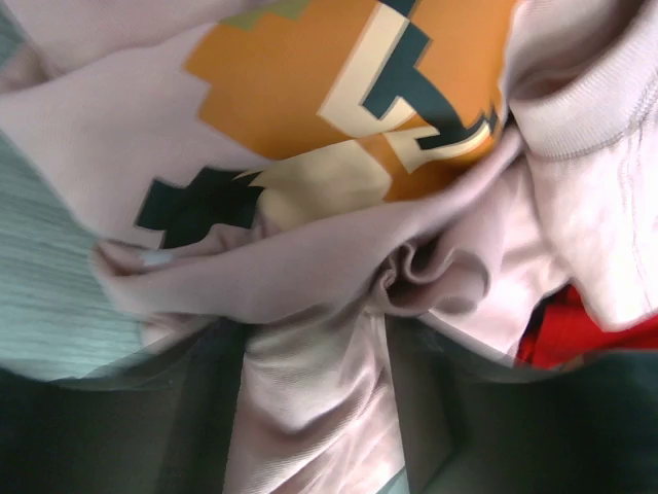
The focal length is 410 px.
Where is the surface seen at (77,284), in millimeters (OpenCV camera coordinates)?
(-78, 11, 124)

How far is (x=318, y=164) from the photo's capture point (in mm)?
106

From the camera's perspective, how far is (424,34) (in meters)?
0.091

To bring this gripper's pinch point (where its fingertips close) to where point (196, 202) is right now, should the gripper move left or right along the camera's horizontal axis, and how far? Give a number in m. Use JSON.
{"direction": "left", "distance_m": 0.033}

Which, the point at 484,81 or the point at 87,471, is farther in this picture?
the point at 484,81

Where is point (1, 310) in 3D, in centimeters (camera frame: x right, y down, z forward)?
(-9.5, 1.8, 11.6)

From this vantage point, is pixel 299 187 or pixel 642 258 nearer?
pixel 299 187

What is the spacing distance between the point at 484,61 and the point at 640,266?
0.121 m

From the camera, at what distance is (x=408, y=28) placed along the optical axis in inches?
3.52

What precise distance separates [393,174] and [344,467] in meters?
0.123

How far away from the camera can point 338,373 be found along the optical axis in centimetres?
13.3

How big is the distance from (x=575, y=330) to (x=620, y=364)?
319 mm

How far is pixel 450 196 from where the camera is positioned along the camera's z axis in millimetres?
119

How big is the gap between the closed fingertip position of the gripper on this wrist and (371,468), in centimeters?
8.6

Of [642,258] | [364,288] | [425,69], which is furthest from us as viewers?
[642,258]

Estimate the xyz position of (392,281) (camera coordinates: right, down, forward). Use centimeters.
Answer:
(1.9, 1.0, 12.3)

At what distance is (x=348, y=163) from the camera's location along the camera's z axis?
10.7cm

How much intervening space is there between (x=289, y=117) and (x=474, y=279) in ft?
0.242

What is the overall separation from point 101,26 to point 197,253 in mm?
61

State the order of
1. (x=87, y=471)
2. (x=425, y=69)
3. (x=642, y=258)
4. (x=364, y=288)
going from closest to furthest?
(x=87, y=471) → (x=425, y=69) → (x=364, y=288) → (x=642, y=258)

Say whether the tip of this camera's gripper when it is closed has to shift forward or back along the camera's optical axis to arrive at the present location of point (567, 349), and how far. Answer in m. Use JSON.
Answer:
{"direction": "forward", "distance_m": 0.171}

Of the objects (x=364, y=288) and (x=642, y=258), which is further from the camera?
(x=642, y=258)

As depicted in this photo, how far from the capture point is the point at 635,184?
0.139 meters

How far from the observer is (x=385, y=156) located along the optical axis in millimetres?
108

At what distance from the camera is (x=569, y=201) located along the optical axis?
0.146 meters

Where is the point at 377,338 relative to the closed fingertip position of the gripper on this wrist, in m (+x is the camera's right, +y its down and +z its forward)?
(0.020, 0.012, -0.011)

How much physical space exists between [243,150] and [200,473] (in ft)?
0.251
